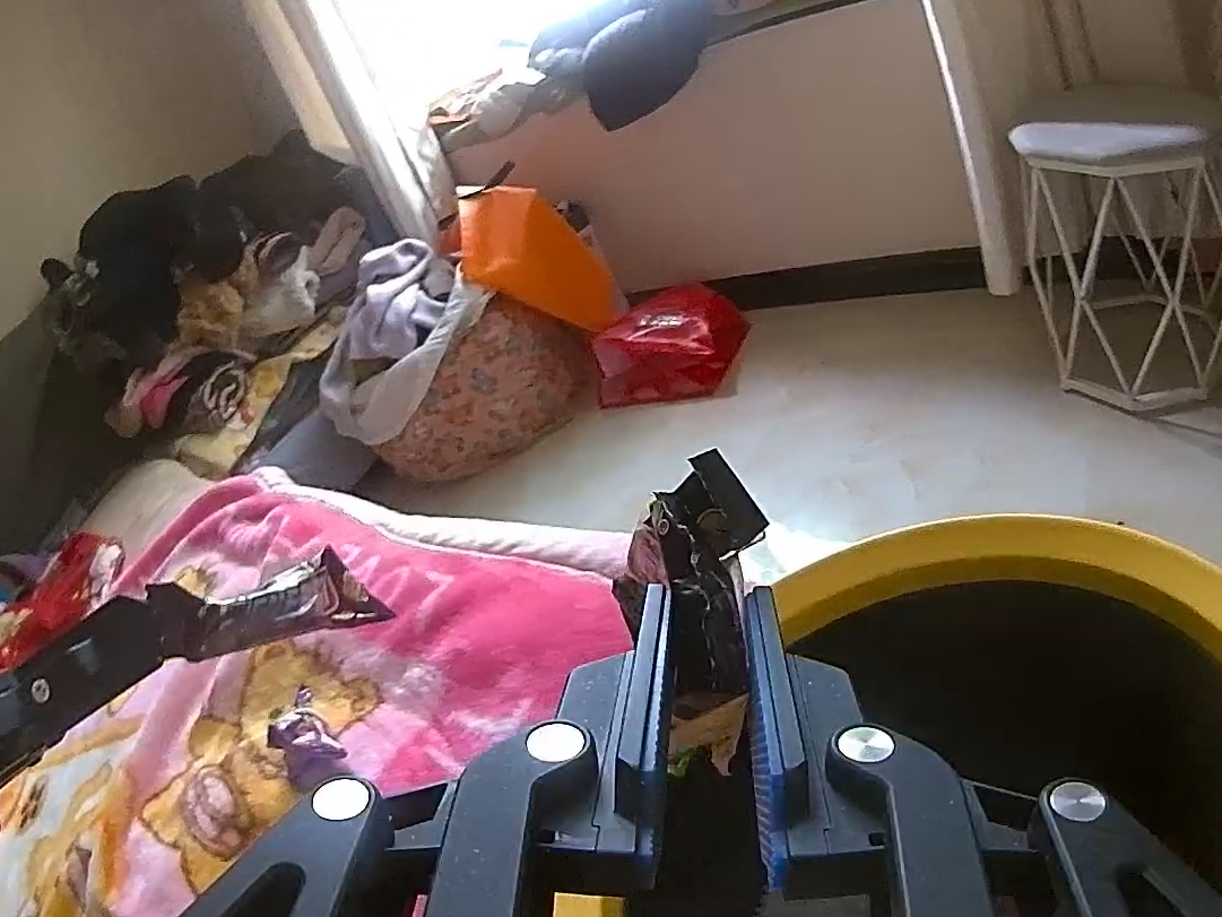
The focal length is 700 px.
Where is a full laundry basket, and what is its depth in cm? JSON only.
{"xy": [477, 387], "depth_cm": 147.2}
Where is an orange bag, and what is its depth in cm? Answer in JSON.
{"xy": [534, 262], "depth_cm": 147.9}
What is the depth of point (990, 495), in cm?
95.4
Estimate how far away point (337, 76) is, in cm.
146.2
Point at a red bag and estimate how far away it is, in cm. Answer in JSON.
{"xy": [669, 353], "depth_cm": 149.8}
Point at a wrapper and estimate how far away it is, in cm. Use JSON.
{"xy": [274, 602], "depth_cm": 15.7}
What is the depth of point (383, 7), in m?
1.539
